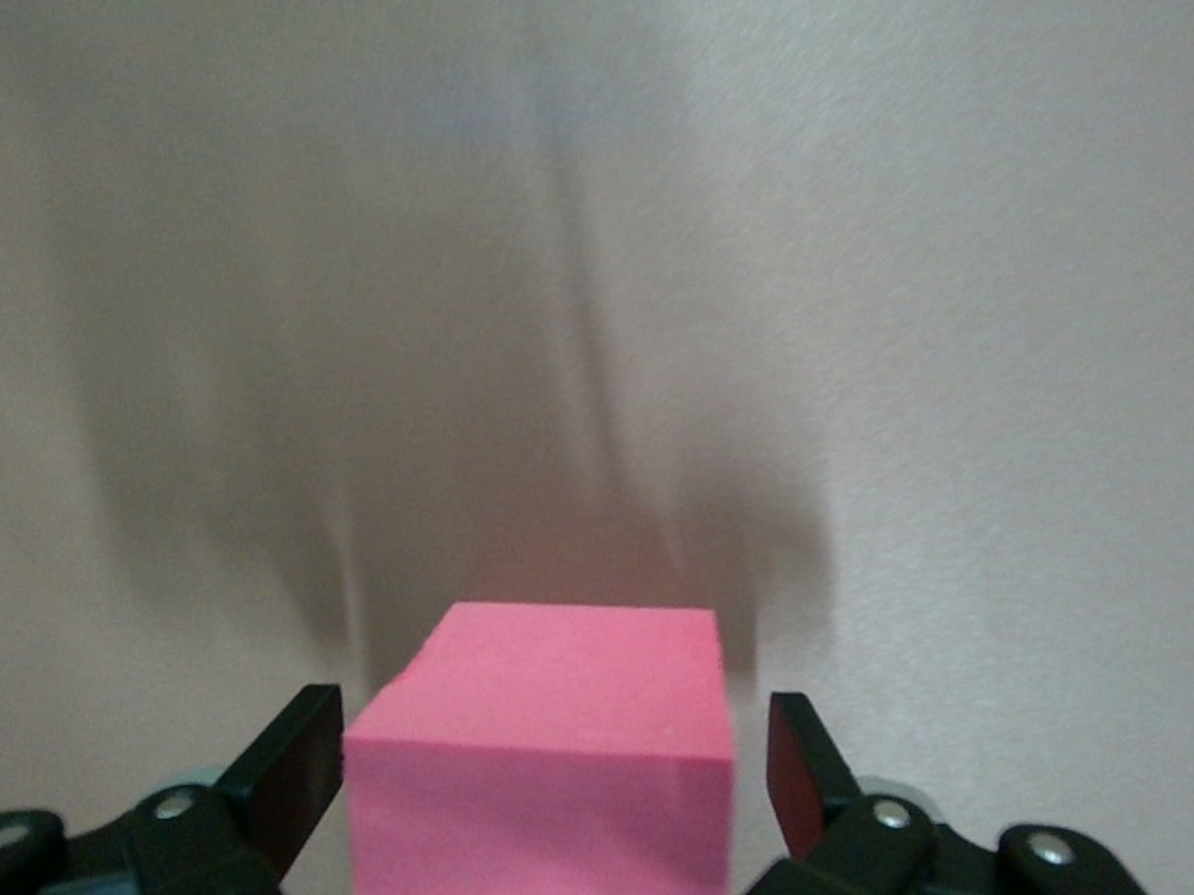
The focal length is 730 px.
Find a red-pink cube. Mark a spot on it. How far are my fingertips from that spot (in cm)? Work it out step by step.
Where the fingertips would meet: at (557, 728), depth: about 16.4 cm
Red-pink cube: at (541, 744), depth: about 10.8 cm
Forward = object depth - fingertip depth = 10.8 - 16.4 = -5.6 cm
Right of the fingertips: about 0.1 cm
Down from the fingertips: about -1.9 cm
Straight-line distance = sqrt(forward^2 + right^2 + down^2) = sqrt((-5.6)^2 + 0.1^2 + (-1.9)^2) = 5.9 cm
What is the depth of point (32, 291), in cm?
16.3
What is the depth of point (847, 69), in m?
0.141
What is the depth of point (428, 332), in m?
0.157
